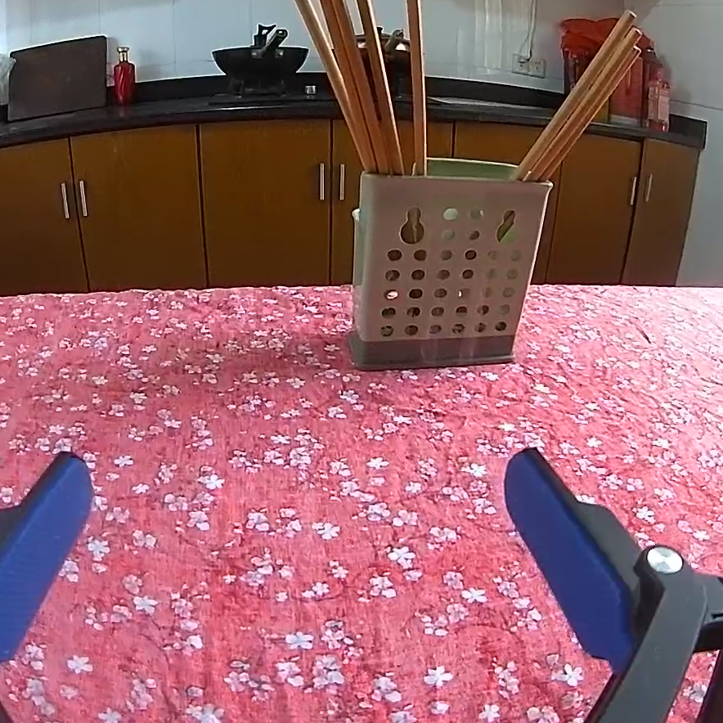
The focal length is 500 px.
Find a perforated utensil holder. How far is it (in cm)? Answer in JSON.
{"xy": [449, 240], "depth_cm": 31.8}
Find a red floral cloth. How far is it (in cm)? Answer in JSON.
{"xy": [299, 620], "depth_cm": 18.4}
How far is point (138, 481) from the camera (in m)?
0.257
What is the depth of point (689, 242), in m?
1.618
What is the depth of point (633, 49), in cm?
22.1
